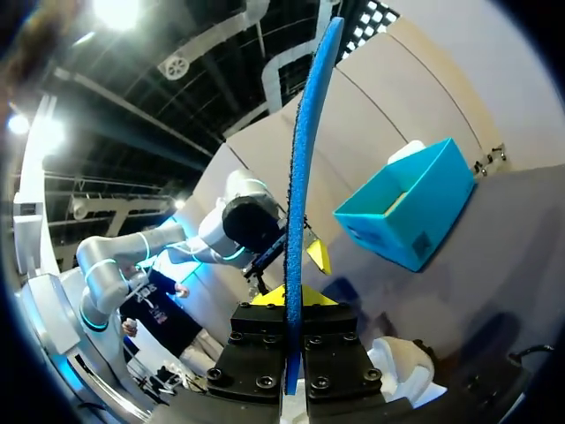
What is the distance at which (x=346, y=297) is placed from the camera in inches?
16.33

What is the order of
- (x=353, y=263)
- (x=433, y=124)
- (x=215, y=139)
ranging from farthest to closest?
(x=215, y=139), (x=433, y=124), (x=353, y=263)

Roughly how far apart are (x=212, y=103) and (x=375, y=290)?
535.9cm

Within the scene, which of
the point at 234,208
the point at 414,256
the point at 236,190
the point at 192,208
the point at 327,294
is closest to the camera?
the point at 234,208

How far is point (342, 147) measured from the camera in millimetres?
1747

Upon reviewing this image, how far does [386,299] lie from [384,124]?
1.806m

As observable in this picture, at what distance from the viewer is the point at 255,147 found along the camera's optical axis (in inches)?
64.57

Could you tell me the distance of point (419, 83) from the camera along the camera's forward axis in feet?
3.966

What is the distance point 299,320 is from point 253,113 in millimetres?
6531

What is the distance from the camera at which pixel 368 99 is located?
4.941 ft

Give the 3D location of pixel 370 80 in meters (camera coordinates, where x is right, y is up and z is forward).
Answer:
(0.771, 1.400, 1.414)

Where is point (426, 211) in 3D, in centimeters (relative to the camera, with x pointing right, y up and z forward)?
(25.2, 1.1, 29.1)

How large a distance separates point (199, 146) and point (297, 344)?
6249 millimetres

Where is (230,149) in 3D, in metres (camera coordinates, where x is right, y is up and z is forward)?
(-0.598, 0.627, 1.577)

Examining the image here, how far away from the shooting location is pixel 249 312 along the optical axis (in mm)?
78

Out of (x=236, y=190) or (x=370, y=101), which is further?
(x=370, y=101)

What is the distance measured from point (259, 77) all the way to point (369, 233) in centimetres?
554.2

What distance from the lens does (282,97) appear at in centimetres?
550.4

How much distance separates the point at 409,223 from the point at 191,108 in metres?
5.098

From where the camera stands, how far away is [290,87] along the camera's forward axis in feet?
16.755

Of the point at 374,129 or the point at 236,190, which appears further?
the point at 374,129

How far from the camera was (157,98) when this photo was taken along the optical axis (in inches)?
99.33
